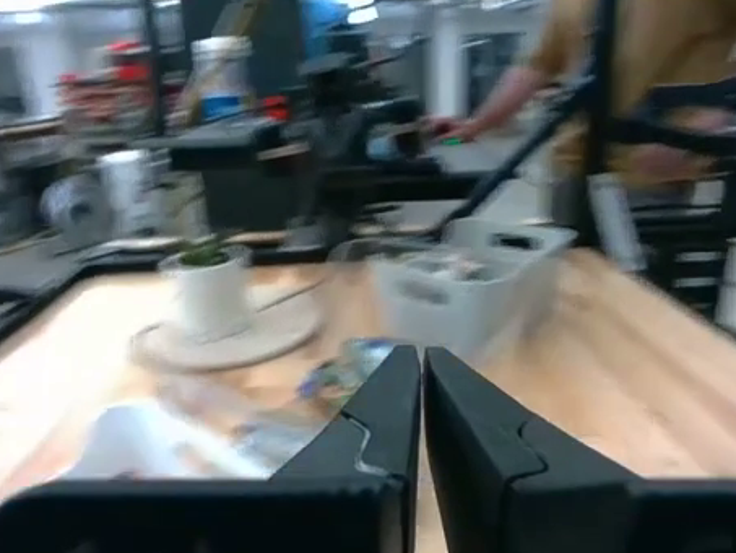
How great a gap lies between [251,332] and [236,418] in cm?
10.4

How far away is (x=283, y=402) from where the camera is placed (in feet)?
1.143

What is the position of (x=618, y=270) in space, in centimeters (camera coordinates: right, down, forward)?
(24.3, -0.5, 50.7)

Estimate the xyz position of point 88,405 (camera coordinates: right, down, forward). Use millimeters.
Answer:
(-188, 87, 354)

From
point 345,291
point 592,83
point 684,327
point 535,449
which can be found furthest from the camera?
point 592,83

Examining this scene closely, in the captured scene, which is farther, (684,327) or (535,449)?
(684,327)

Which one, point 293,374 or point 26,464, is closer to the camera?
point 26,464

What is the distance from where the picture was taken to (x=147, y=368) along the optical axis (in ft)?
1.281

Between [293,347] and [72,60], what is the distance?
10.615ft

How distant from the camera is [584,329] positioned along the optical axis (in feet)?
1.363

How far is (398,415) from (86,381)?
14.68 inches

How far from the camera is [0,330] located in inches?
17.41

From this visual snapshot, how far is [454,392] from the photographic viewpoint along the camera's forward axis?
0.082 m

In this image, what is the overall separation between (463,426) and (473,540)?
15mm

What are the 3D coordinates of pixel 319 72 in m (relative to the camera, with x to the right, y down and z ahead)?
(-0.046, -0.194, 0.501)

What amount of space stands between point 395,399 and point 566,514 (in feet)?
0.123

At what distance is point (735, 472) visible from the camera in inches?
11.04

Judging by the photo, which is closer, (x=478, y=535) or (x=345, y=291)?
(x=478, y=535)

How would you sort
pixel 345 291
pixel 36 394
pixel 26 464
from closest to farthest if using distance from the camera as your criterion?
pixel 26 464 → pixel 36 394 → pixel 345 291

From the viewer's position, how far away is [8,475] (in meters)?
0.300

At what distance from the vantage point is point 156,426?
31.1cm

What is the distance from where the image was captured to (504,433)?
0.068 m

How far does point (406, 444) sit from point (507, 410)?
1.8 centimetres
